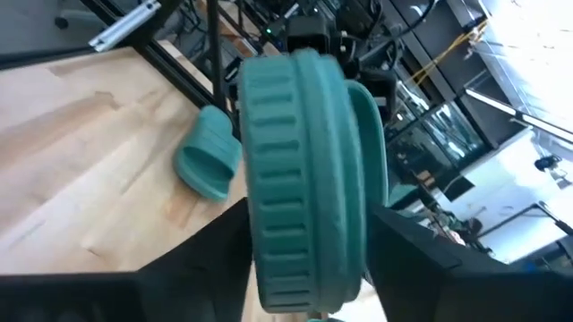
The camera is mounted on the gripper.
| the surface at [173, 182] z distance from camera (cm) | 42.7 |
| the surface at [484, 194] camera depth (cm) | 485.6 |
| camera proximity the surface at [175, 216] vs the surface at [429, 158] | surface at [175, 216] |
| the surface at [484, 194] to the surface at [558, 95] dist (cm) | 199.1 |
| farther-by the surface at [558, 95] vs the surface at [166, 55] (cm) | 275.3 |
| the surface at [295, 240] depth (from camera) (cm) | 7.4 |
